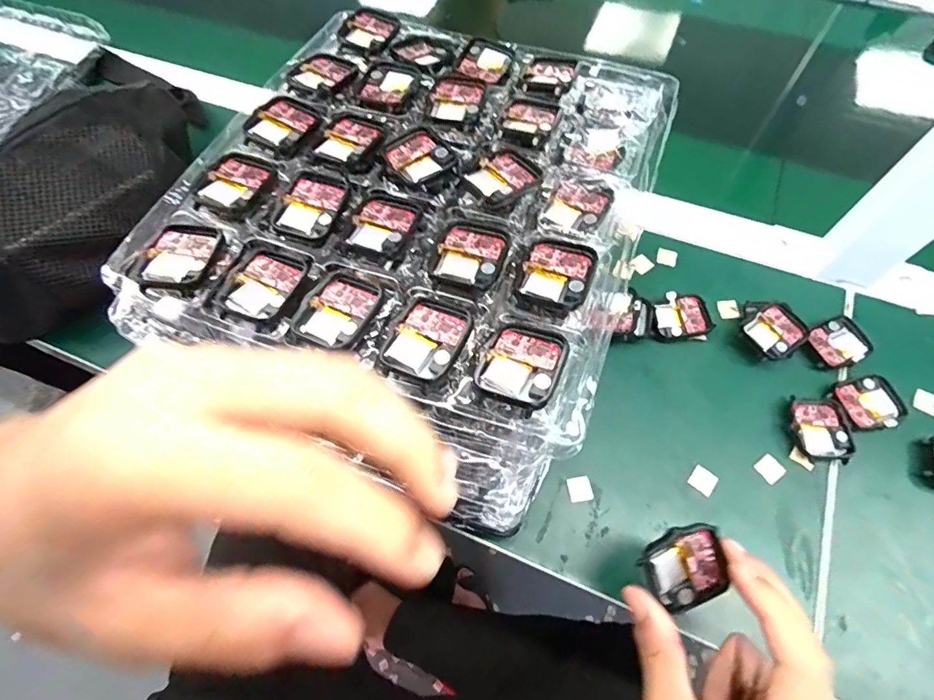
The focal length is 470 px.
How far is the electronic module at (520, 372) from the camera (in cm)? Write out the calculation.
Edges: (483, 355), (557, 382)
True span: about 3.7 cm
Span in the image = sqrt((557 - 483)^2 + (382 - 355)^2) = 79 px
Depth = focal length * true span / span in the image = 470 * 3.7 / 79 = 22.0 cm
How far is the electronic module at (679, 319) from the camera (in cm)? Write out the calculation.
Edges: (653, 324), (713, 324)
True span: about 4.8 cm
Span in the image = 713 - 653 = 60 px
Depth = focal length * true span / span in the image = 470 * 4.8 / 60 = 37.6 cm
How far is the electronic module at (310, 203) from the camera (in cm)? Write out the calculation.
Edges: (323, 178), (297, 236)
True span: about 3.7 cm
Span in the image = sqrt((323 - 297)^2 + (236 - 178)^2) = 64 px
Depth = focal length * true span / span in the image = 470 * 3.7 / 64 = 27.2 cm
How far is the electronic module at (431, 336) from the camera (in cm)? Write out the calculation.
Edges: (445, 308), (406, 375)
True span: about 3.8 cm
Span in the image = sqrt((445 - 406)^2 + (375 - 308)^2) = 78 px
Depth = focal length * true span / span in the image = 470 * 3.8 / 78 = 22.9 cm
